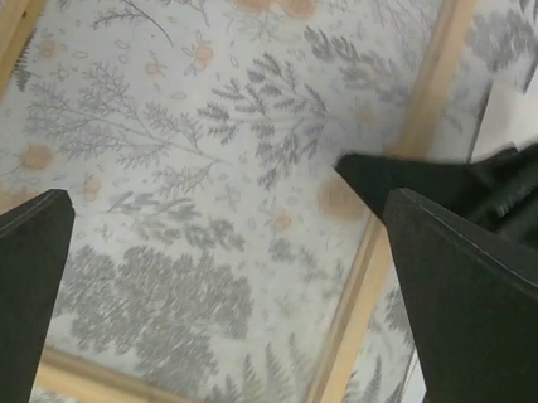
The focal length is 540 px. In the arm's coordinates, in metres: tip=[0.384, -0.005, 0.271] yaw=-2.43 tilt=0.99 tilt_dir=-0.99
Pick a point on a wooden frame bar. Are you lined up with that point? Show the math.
Wooden frame bar: at (86, 382)
Spot straight below the gripper: (166, 185)
Gap right in the image ~ -0.054 m
Gap up in the image ~ -0.139 m
Image right, in the arm's axes = (cos(yaw), sin(yaw)) = (cos(-2.43), sin(-2.43)) = (-0.757, -0.653)
Image up, in the arm's axes = (-sin(yaw), cos(yaw)) = (0.653, -0.757)
Move = gap right * image right + gap up * image up = -0.054 * (-0.757, -0.653) + (-0.139) * (0.653, -0.757) = (-0.050, 0.140) m
Target = tip + move = (0.384, -0.005) + (-0.050, 0.140) = (0.334, 0.135) m
Length of the move = sqrt((-0.050)**2 + 0.140**2) = 0.149 m
Lined up (within 0.02 m)? 0.149 >= 0.02, so no
